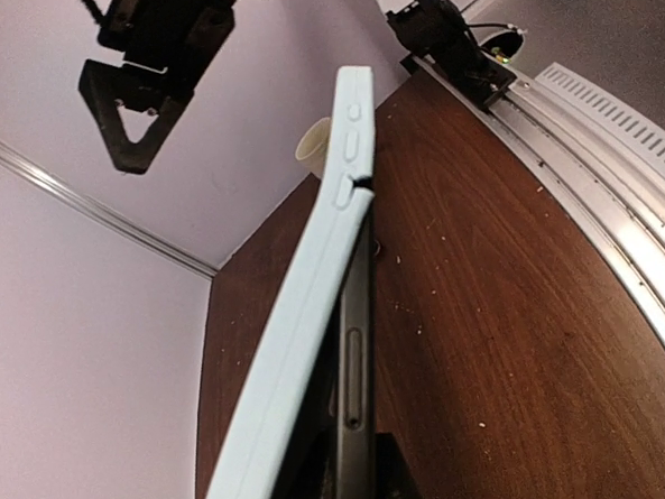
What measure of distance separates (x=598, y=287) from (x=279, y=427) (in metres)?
0.287

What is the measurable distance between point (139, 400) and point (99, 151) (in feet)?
1.796

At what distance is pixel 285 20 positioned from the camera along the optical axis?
1.989 ft

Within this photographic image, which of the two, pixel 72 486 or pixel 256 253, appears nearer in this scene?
pixel 72 486

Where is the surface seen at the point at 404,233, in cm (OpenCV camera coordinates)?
(8.9, -1.9, 46.0)

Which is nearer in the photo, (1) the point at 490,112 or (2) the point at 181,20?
(2) the point at 181,20

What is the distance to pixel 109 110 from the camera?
14.6cm

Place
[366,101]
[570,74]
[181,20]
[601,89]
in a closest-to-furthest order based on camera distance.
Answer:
1. [366,101]
2. [181,20]
3. [601,89]
4. [570,74]

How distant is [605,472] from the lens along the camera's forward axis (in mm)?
178

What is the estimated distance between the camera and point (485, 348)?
1.001 ft

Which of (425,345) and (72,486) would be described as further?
(72,486)

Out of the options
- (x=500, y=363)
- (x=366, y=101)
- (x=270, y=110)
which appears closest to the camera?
(x=366, y=101)

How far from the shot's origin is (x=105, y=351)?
0.640 meters

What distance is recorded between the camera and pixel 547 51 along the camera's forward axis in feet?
1.301

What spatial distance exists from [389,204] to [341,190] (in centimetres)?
43.4

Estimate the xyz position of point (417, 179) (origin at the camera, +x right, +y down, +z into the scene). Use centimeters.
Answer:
(11.3, -9.3, 49.0)

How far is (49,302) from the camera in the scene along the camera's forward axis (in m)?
0.609

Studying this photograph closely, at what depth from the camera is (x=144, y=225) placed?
88.6 cm

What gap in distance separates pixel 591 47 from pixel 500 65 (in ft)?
0.437

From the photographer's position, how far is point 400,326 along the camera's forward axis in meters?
0.393

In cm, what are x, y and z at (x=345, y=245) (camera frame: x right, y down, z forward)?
(0.3, -0.1, 7.9)

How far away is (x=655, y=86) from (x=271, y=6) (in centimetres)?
61.0

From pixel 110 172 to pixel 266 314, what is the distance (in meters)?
0.524
